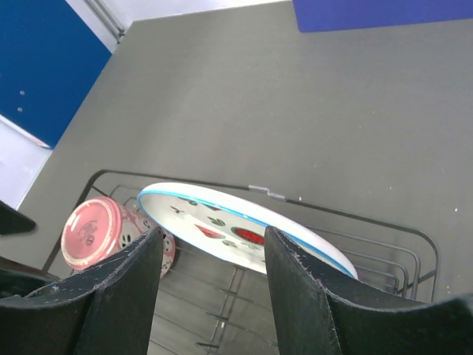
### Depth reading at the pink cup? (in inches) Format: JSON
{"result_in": 13.2}

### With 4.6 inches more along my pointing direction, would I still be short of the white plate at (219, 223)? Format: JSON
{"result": false}

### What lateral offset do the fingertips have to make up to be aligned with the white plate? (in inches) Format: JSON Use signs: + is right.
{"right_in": 0.1}

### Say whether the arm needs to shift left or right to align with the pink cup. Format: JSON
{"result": "left"}

